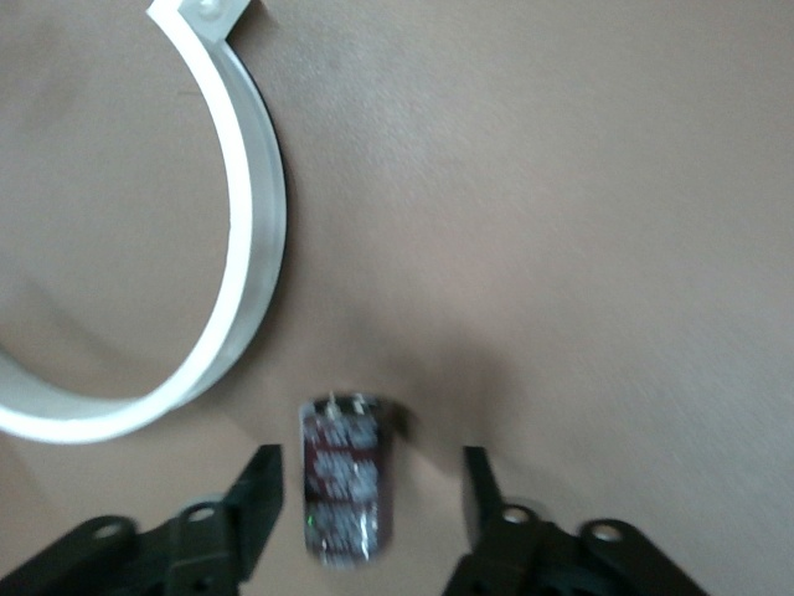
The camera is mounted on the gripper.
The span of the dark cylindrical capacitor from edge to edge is 1 inch.
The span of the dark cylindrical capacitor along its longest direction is 2 inches.
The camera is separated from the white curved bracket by 7 inches.
